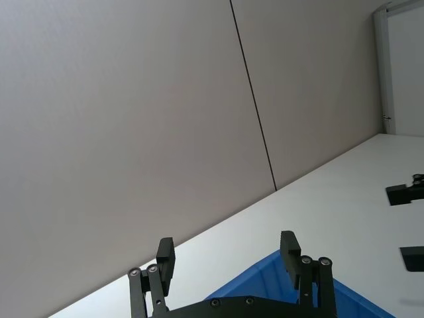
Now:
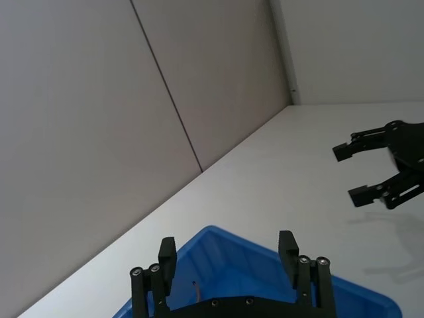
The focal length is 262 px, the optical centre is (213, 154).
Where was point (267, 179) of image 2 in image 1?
[349, 210]
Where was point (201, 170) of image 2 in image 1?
[275, 189]
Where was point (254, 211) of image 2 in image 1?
[331, 242]
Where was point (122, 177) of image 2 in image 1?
[201, 183]
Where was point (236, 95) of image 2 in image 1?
[322, 116]
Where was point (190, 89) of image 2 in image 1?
[277, 106]
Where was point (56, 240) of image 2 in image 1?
[137, 229]
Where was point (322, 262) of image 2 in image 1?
on the gripper
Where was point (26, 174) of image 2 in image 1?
[124, 166]
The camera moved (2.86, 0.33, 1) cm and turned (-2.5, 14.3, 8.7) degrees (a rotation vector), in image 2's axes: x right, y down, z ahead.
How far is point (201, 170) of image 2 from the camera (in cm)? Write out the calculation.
In image 1: (275, 189)
Lens distortion: small
Without the rotation = (275, 189) rotated by (2.5, -14.3, -8.7) degrees = (212, 172)
Shift in x = 212 − 201 = 11 px
Pixels from centre = 212 − 213 = -1 px
Depth = (focal length × move right − pixels from centre × move ahead) / shift = (262 × 2.86 − (-1) × 1) / 11 = (749.32 − (-1)) / 11 = 750.32 / 11 = 68.2 cm
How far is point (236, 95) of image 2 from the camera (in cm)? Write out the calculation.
In image 1: (322, 116)
Lens distortion: small
Without the rotation = (322, 116) rotated by (2.5, -14.3, -8.7) degrees = (245, 97)
Shift in x = 245 − 236 = 9 px, too small to triangulate
Depth ≈ 74.8 cm
